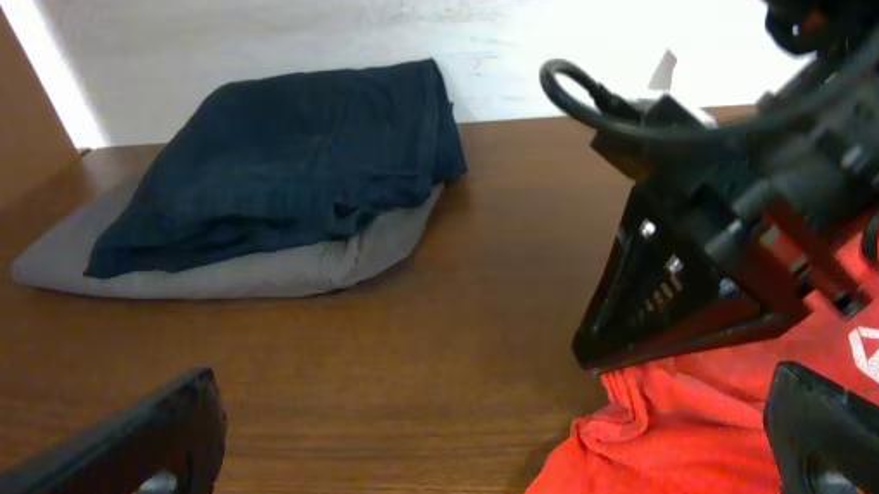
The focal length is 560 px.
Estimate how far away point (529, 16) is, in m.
0.574
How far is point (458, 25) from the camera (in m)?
0.584
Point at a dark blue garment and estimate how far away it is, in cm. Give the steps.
Location: (308, 151)
Edges: (137, 190), (454, 127)
Span in the image = sqrt((454 - 137)^2 + (190 - 127)^2) = 323 px
Actual span: about 27.1 cm
Depth = focal length * actual span / span in the image = 560 * 27.1 / 323 = 47.0 cm
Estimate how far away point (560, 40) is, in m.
0.585
